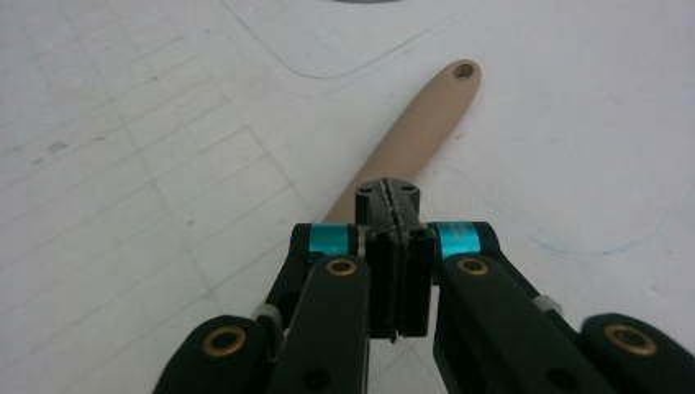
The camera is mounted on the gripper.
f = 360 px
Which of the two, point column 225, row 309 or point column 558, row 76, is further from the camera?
point column 558, row 76
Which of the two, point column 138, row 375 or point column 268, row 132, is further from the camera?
point column 268, row 132
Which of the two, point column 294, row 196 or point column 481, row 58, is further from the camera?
point column 481, row 58
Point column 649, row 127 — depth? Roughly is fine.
15 centimeters
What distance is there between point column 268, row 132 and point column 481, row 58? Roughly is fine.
11 centimeters
